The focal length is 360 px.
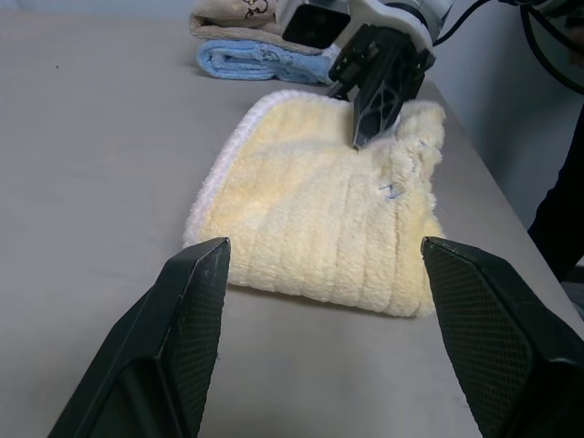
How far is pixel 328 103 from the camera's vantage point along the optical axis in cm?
24.4

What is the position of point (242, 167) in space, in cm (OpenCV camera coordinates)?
(-2.6, -2.9, 19.1)

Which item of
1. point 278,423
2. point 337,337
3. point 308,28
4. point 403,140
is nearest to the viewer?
point 278,423

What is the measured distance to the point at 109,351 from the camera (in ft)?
0.199

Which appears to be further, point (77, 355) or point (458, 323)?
point (77, 355)

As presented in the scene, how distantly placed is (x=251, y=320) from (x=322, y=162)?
3.72 inches

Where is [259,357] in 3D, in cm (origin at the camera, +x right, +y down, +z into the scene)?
(-1.3, 5.5, 14.6)

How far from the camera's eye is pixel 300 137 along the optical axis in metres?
0.223

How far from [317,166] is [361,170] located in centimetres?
2.4

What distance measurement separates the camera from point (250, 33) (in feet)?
1.317

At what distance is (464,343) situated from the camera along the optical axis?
0.079 meters

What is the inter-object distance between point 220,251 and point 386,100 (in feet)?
0.585

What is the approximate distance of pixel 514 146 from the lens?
864mm

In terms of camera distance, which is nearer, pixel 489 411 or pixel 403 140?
pixel 489 411

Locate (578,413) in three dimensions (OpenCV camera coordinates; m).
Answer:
(0.045, 0.030, 0.056)

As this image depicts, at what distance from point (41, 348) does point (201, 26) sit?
0.378 meters

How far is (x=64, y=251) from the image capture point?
19.1 cm

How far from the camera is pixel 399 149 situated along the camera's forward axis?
0.633 ft

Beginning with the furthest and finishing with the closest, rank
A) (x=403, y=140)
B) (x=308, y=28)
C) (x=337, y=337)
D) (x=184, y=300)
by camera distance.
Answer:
1. (x=308, y=28)
2. (x=403, y=140)
3. (x=337, y=337)
4. (x=184, y=300)

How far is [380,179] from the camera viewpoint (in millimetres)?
185

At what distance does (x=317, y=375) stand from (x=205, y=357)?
7.5 centimetres

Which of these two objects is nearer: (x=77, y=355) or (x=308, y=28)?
(x=77, y=355)

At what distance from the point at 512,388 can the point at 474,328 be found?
0.047 feet
